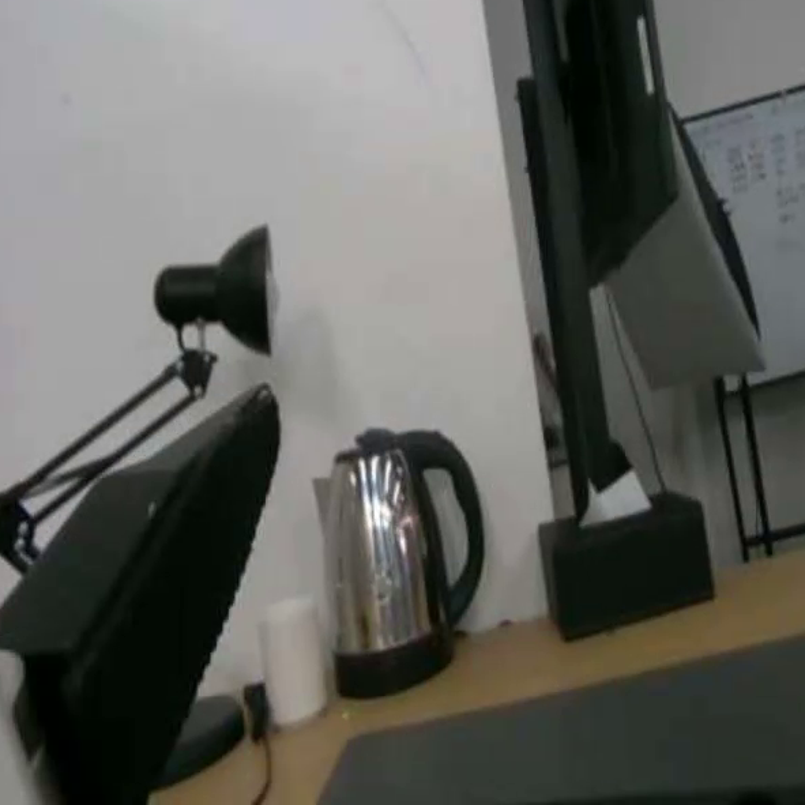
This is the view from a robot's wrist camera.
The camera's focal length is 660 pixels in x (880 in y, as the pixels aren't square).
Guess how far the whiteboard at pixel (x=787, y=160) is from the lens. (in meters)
2.756

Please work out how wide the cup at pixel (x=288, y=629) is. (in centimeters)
6.7

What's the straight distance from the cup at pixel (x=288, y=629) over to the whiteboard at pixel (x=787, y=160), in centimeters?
260.5

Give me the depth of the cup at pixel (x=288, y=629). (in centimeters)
76.4

